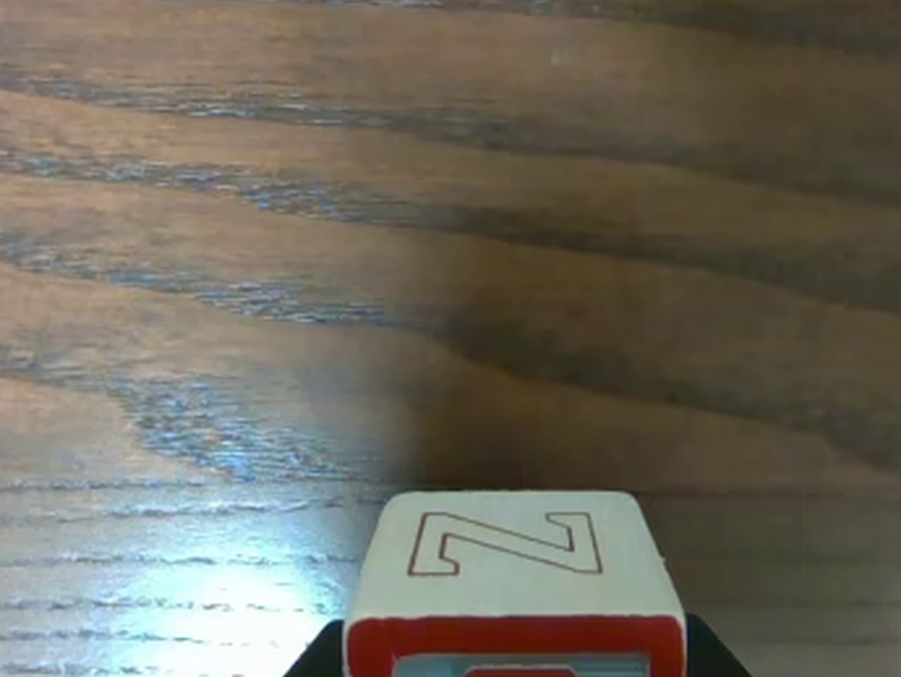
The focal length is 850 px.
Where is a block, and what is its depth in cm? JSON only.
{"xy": [518, 612], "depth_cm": 7.2}
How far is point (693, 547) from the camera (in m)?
0.112
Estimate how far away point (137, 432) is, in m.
0.112
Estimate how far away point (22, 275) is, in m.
0.111
